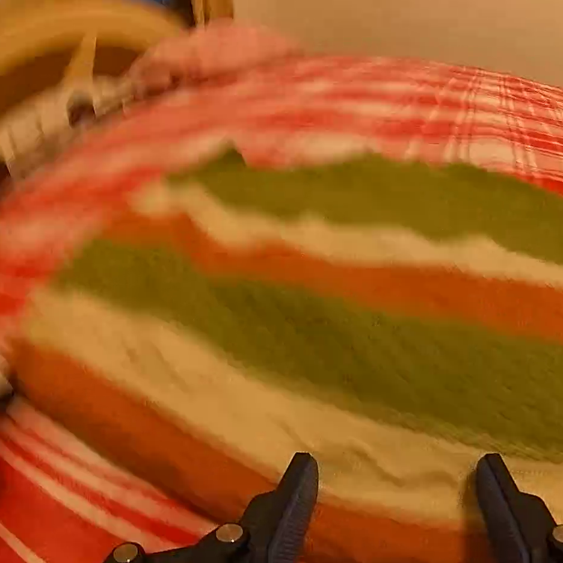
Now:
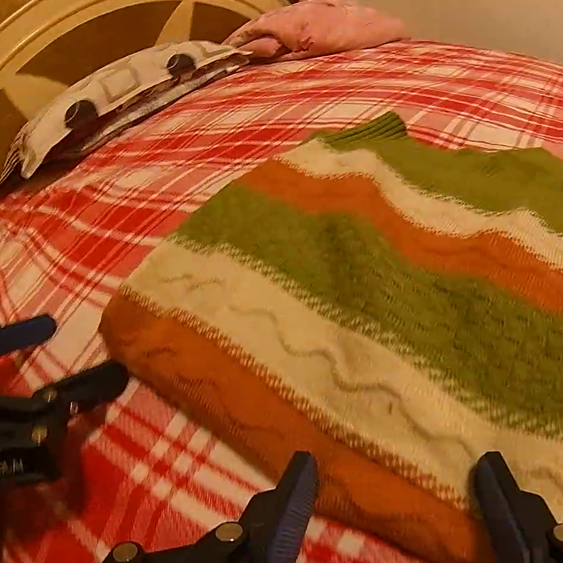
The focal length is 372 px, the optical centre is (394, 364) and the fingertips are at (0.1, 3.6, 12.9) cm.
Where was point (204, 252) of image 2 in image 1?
[79, 298]
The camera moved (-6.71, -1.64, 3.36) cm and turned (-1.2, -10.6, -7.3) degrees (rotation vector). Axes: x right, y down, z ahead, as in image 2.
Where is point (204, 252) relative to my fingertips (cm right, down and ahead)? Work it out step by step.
Same point in image 1: (79, 298)
Lens distortion: too large to triangulate
Depth by eye ≈ 15.5 cm
Right of the camera ≈ -9.0 cm
Down from the camera ≈ -5.3 cm
From the fingertips = (right, down, depth) - fingertips = (-9.0, -5.3, 15.5) - (0.1, 3.6, 12.9) = (-9.1, -8.9, 2.6) cm
Between the fingers? no
